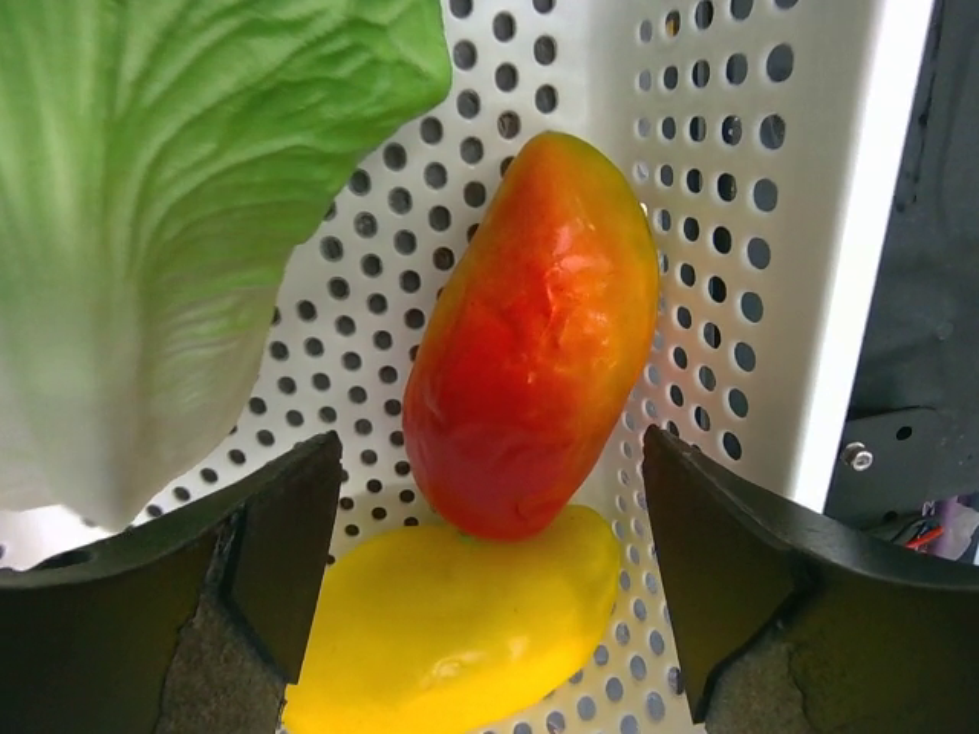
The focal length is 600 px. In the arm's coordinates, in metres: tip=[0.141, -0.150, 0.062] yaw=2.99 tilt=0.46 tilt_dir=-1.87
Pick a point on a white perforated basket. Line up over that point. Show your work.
White perforated basket: at (753, 115)
Where the gripper would land: (491, 444)
Gap right in the image ~ 0.050 m
Gap up in the image ~ 0.075 m
Image right, in the arm's axes = (cos(yaw), sin(yaw)) = (cos(2.99), sin(2.99)) = (-0.989, 0.151)
Image up, in the arm's axes = (-sin(yaw), cos(yaw)) = (-0.151, -0.989)
Move = gap right * image right + gap up * image up = 0.050 * (-0.989, 0.151) + 0.075 * (-0.151, -0.989) = (-0.061, -0.067) m
Target = tip + move = (0.141, -0.150) + (-0.061, -0.067) = (0.080, -0.217) m
Length of the move = sqrt((-0.061)**2 + (-0.067)**2) = 0.091 m
Lined up already (within 0.02 m)? 0.091 >= 0.02, so no
